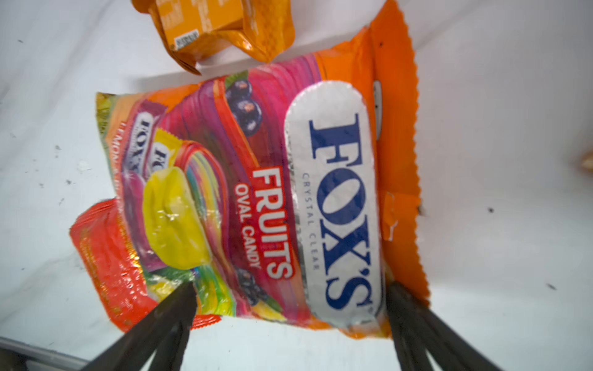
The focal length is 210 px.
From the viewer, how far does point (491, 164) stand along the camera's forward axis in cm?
9.4

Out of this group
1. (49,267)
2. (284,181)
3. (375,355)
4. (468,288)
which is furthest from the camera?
(49,267)

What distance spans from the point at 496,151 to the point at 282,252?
4.06 inches

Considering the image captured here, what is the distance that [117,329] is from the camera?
18.0 centimetres

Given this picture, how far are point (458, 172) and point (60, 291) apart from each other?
31.7 cm

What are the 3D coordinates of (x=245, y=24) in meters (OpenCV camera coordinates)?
(-0.019, -0.062, 0.091)

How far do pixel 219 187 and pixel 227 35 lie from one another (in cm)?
6.5

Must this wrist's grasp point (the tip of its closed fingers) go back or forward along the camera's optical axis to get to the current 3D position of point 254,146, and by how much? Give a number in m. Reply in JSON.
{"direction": "back", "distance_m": 0.017}

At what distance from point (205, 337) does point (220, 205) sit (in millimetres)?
135

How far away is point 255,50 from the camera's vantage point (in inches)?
3.75

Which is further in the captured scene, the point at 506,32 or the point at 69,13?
the point at 69,13

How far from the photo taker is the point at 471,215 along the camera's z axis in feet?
0.328

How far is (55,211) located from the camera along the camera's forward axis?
0.542 feet

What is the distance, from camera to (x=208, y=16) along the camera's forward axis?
92mm

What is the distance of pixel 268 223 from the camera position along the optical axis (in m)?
0.080

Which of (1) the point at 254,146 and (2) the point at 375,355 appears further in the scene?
(2) the point at 375,355

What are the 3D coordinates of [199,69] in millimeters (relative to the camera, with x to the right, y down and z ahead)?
(-50, -55, 115)

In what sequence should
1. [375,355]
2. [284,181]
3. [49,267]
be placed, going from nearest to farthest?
[284,181], [375,355], [49,267]

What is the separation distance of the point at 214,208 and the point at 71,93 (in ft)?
0.464

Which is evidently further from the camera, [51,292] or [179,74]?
[51,292]

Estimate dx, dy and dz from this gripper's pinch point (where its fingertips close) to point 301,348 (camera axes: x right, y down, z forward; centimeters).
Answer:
(1.0, 6.0, 4.6)

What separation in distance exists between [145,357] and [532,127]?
6.53 inches

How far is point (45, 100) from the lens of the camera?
14.3 cm

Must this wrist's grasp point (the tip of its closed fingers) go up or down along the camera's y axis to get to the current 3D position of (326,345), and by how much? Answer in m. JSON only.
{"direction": "down", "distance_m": 0.054}

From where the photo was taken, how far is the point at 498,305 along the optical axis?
0.106 metres

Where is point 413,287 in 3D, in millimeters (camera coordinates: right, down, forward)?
(49, 41, 81)

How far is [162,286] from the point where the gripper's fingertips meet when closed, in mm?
58
